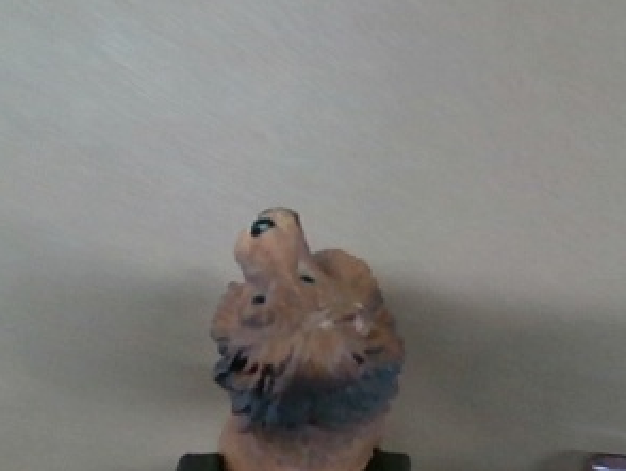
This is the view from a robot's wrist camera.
Question: closest to cam between the lion statue near <292, 374> and the surface at <512, 261>?
1. the surface at <512, 261>
2. the lion statue near <292, 374>
Answer: 2. the lion statue near <292, 374>

Question: Estimate depth: the surface at <307, 45>.
1. 43.2 centimetres
2. 21.7 centimetres
Answer: 2. 21.7 centimetres

Question: What distance separates the surface at <512, 182> from the camera?
1. 13.6 centimetres
2. 22.0 centimetres
Answer: 2. 22.0 centimetres

Question: Could you estimate how far the surface at <401, 205> is from the camera?
1. 31.5 centimetres
2. 22.0 centimetres
3. 15.3 centimetres
4. 45.3 centimetres
Answer: 2. 22.0 centimetres

